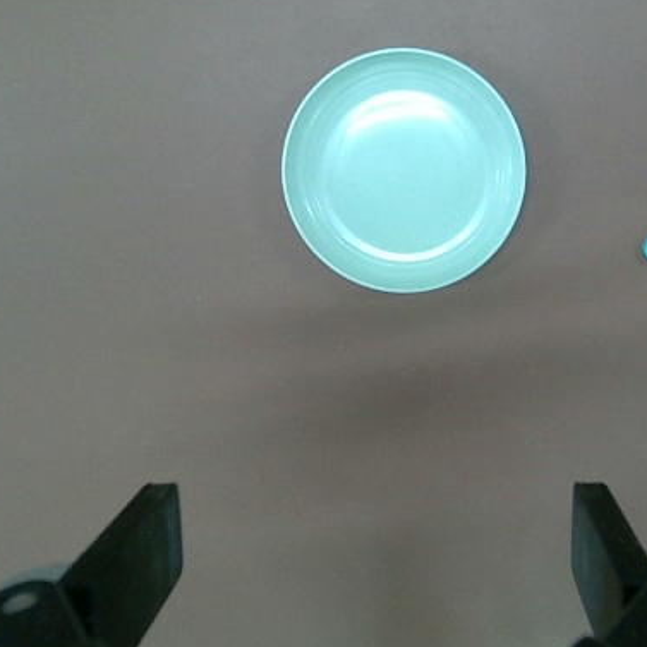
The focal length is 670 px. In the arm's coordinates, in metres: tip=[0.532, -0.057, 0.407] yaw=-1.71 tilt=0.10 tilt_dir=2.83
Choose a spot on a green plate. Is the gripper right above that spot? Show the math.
Green plate: at (404, 169)
Spot straight below the gripper: (416, 232)
Gap right in the picture: about -0.009 m
Gap up in the picture: about 0.053 m
Picture right, in the arm's axes = (cos(yaw), sin(yaw)) = (cos(-1.71), sin(-1.71)) = (-0.139, -0.990)
Picture up, in the arm's axes = (-sin(yaw), cos(yaw)) = (0.990, -0.139)
Move = gap right * picture right + gap up * picture up = -0.009 * (-0.139, -0.990) + 0.053 * (0.990, -0.139) = (0.054, 0.002) m
New position = tip + move = (0.532, -0.057) + (0.054, 0.002) = (0.586, -0.055) m
Distance to move = sqrt(0.054^2 + 0.002^2) = 0.054 m
Lined up (within 0.02 m)? 0.054 >= 0.02, so no
